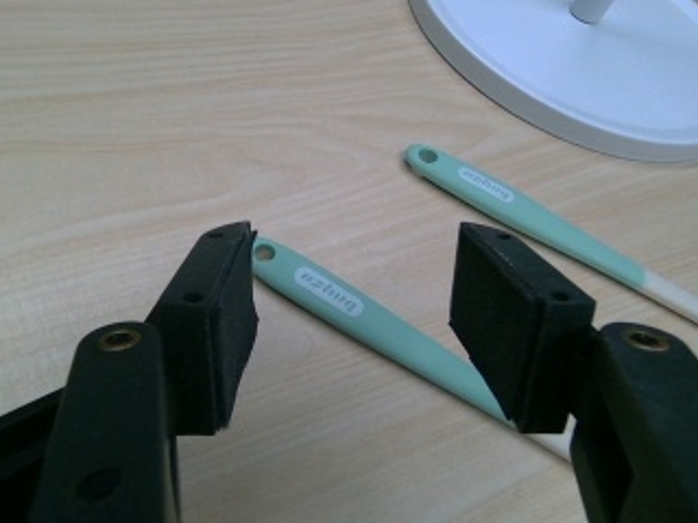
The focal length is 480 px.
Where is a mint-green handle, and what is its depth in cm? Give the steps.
Position in the image: (476, 188)
Edge pixels: (405, 153), (643, 272)
Span in pixels = sqrt((643 - 405)**2 + (272 - 153)**2) = 266 px
Actual span ~ 10.5 cm
Distance = focal length * actual span / span in pixels = 480 * 10.5 / 266 = 18.9 cm
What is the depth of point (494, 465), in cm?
14.2
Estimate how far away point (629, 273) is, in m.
0.18
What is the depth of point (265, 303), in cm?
15.4
